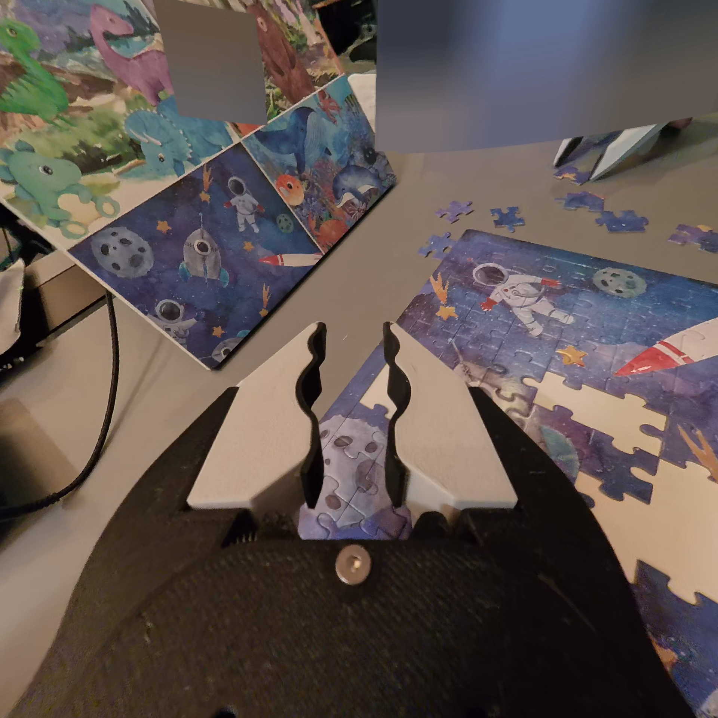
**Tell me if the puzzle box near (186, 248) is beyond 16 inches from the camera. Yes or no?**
no

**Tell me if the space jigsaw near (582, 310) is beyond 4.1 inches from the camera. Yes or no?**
yes

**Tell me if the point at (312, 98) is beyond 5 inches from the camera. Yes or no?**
yes

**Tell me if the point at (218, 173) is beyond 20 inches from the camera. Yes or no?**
no

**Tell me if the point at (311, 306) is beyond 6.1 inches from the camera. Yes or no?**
yes

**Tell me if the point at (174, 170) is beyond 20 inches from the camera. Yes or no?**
no

